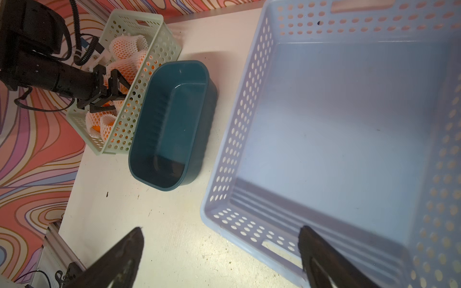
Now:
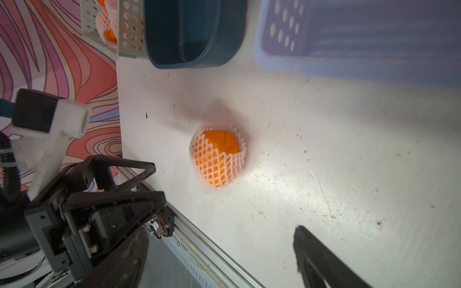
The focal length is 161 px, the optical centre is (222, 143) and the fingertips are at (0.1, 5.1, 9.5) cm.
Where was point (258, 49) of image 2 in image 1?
[202, 210]
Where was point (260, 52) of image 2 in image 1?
[203, 213]
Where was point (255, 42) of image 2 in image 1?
[201, 206]
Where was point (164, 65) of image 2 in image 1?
[141, 179]
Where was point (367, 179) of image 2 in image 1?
out of view
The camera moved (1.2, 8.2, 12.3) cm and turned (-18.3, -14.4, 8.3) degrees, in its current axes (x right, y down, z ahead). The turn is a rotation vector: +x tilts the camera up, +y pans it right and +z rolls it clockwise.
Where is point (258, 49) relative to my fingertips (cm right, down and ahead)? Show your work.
In image 1: (202, 210)
Lens distortion: small, but non-square pixels can throw off triangulation
Depth by eye ≈ 12.8 cm
Right of the camera ≈ 2.9 cm
Down from the camera ≈ -7.0 cm
Offset = (right, down, depth) − fingertips = (2.9, -7.0, 12.8) − (0.1, 5.1, 9.5) = (2.8, -12.1, 3.3) cm
If I closed now, would that point be between the fingertips? no
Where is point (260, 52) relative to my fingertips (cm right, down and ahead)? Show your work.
In image 1: (203, 213)
Lens distortion: small, but non-square pixels can throw off triangulation
Depth by eye ≈ 12.7 cm
Right of the camera ≈ 3.0 cm
Down from the camera ≈ -6.7 cm
Offset = (right, down, depth) − fingertips = (3.0, -6.7, 12.7) − (0.1, 5.1, 9.5) = (2.9, -11.8, 3.2) cm
If I closed now, would that point be between the fingertips? no
